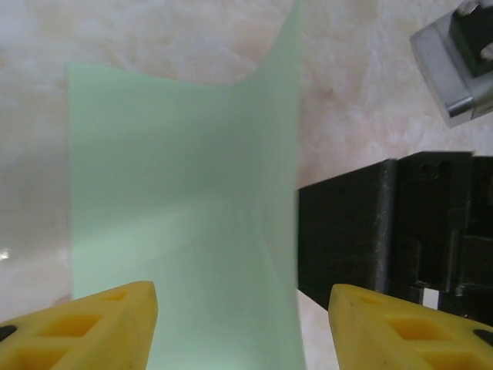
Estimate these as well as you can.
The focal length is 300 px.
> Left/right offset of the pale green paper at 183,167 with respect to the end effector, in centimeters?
3.5 cm to the left
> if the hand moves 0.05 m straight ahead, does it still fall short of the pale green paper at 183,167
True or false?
true
